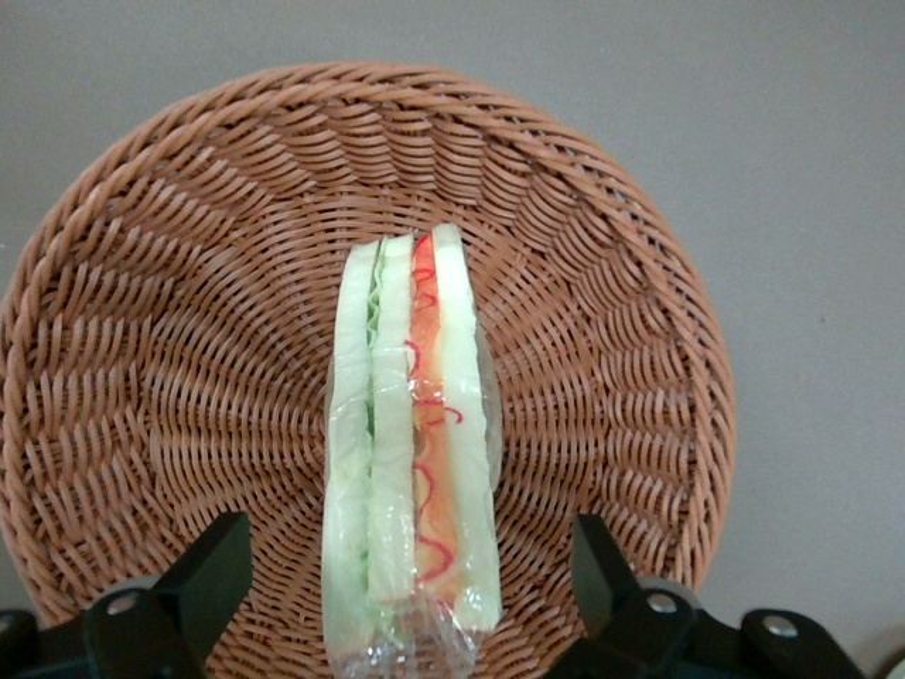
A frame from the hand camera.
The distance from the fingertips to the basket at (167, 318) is 16 centimetres.
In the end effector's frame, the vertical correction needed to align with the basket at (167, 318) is 5 centimetres up.
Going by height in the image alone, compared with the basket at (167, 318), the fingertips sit lower.
